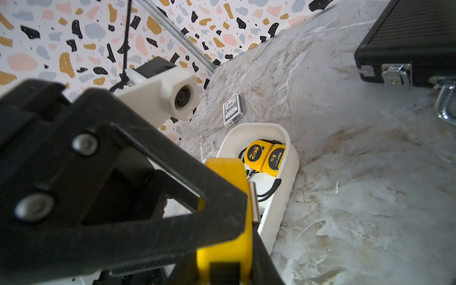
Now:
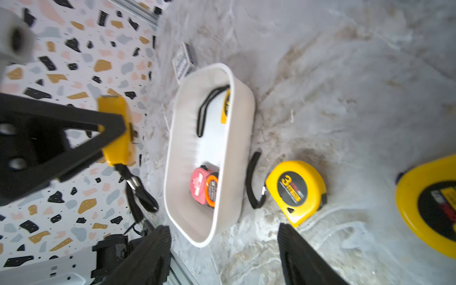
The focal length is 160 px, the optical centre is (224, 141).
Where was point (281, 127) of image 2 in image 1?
[323, 194]
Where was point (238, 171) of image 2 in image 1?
[275, 222]
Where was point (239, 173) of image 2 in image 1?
[276, 225]
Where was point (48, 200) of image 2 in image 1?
hidden
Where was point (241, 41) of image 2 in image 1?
[293, 109]
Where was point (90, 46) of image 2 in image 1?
hidden
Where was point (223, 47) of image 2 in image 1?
[274, 108]
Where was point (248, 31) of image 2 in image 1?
[301, 104]
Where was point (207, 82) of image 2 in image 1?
[255, 132]
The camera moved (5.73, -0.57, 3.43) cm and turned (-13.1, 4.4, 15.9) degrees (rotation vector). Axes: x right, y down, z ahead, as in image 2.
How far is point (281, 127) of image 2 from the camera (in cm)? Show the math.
In image 1: (323, 194)
Lens distortion: small
With the camera's turn undone = (323, 194) rotated by (13.1, -4.4, -15.9) degrees = (309, 130)
Parallax in x = 309 − 281 = 28 px
Pixels from centre = 309 − 224 = 85 px
Depth = (focal length × move right − pixels from centre × move ahead) / parallax = (160 × 5.73 − 85 × 3.43) / 28 = (916.8 − 291.55) / 28 = 625.25 / 28 = 22.3 cm
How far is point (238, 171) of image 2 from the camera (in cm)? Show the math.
In image 1: (275, 222)
Lens distortion: small, but non-square pixels can throw off triangulation
Depth by eye ≈ 22.2 cm
